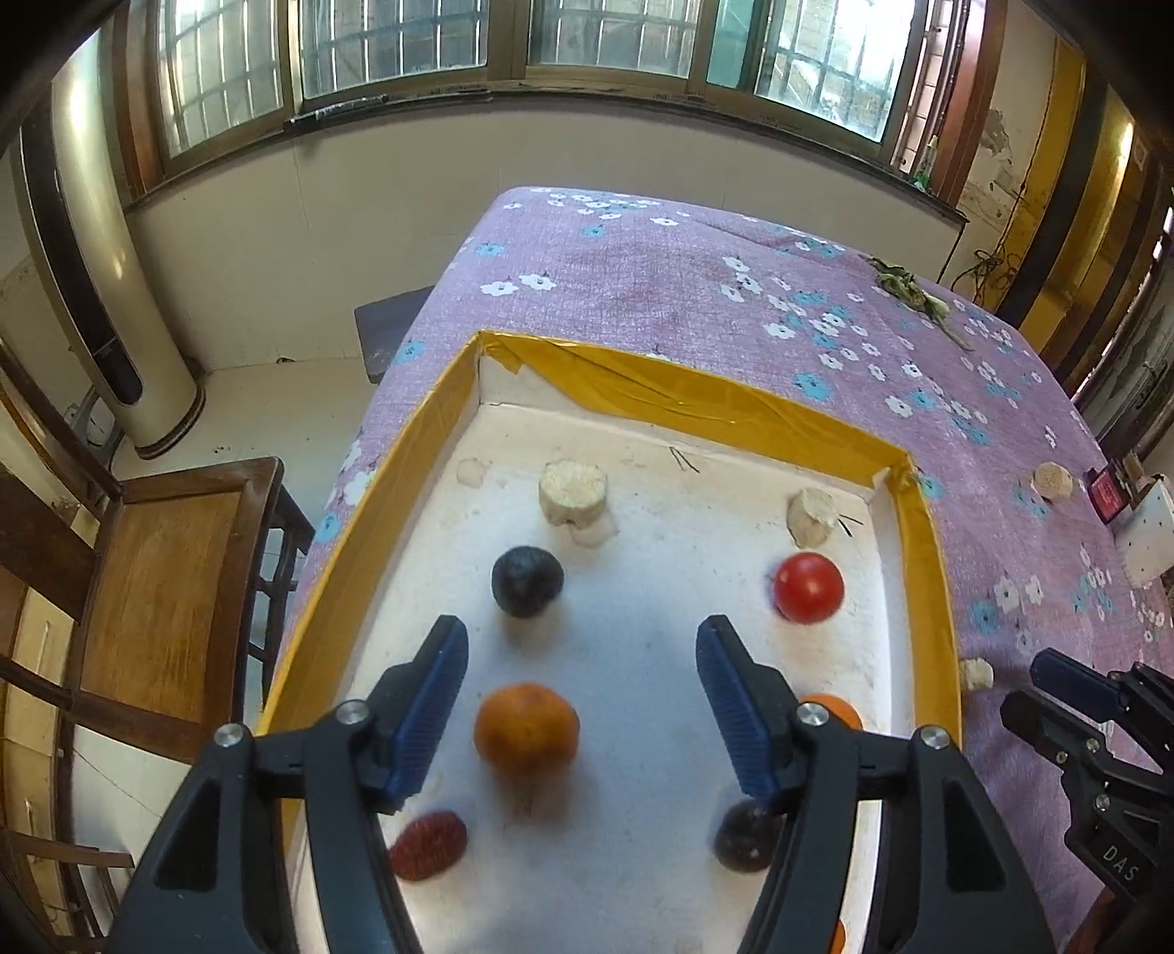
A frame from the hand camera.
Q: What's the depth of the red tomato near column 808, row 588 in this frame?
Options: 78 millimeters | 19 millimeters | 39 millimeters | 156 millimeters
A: 156 millimeters
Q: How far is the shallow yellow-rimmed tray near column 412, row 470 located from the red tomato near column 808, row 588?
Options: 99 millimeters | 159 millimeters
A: 159 millimeters
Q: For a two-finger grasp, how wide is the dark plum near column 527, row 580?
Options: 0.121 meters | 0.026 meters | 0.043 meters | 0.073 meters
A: 0.026 meters
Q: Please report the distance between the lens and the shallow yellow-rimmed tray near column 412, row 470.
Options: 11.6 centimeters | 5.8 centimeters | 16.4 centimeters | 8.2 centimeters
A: 16.4 centimeters
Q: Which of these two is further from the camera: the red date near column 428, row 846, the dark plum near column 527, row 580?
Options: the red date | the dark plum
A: the dark plum
